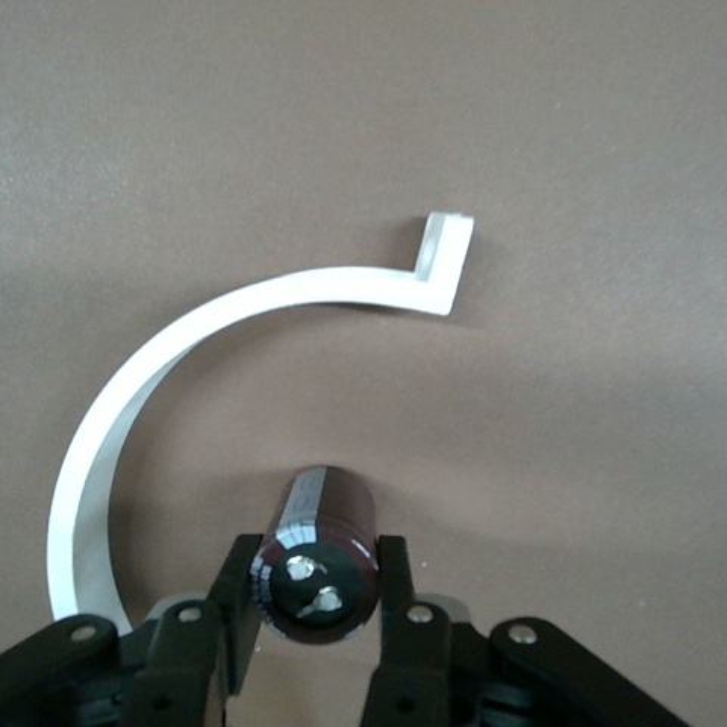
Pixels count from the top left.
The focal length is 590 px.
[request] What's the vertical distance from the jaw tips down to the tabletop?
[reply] About 0.6 inches.
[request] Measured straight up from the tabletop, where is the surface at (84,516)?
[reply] About 0.8 inches.
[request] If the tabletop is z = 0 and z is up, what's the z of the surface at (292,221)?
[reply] About 0.0 inches.
